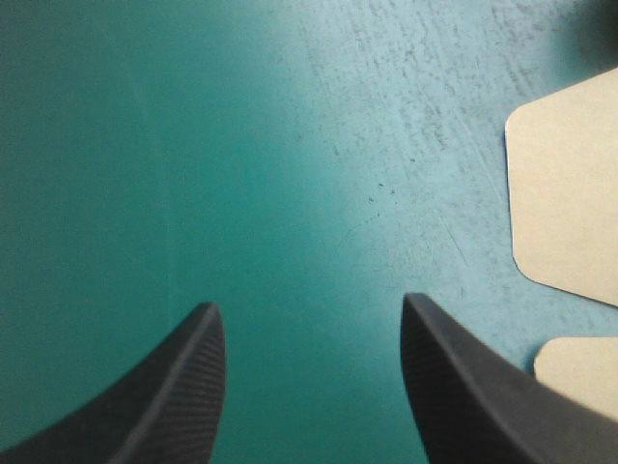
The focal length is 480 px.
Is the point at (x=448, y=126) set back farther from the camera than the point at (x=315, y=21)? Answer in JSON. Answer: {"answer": false}
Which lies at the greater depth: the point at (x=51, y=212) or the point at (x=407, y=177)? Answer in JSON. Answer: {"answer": "point at (x=51, y=212)"}
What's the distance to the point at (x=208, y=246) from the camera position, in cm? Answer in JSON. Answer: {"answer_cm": 37.2}
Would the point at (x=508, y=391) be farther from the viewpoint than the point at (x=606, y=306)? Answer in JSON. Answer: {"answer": false}
